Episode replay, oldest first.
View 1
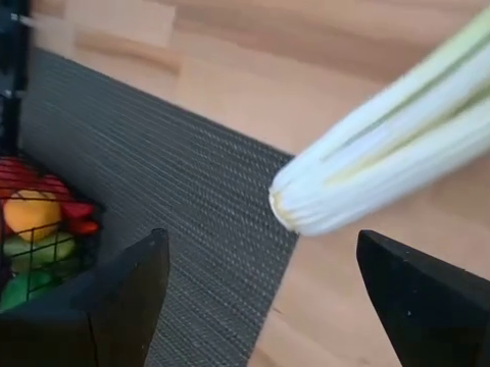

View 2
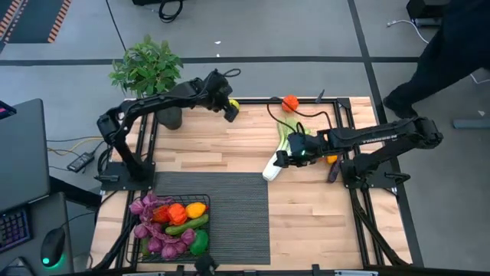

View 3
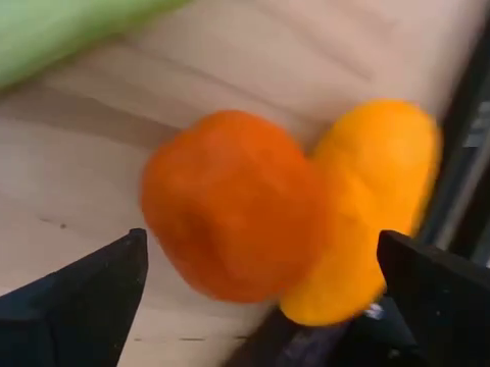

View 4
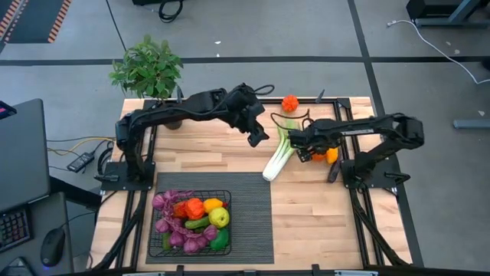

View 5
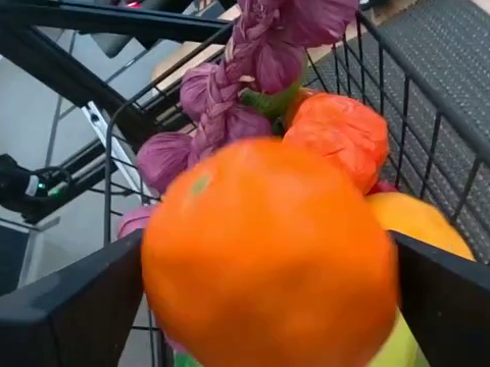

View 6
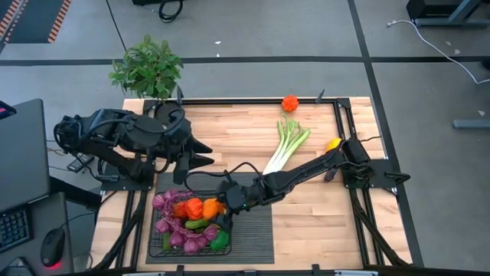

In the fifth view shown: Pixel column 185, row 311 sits 8.1 centimetres from the camera.
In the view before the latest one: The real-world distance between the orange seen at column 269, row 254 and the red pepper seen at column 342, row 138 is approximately 10.9 centimetres.
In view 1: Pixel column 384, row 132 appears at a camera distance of 19.6 centimetres.
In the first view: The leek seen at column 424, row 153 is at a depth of 18.7 centimetres.
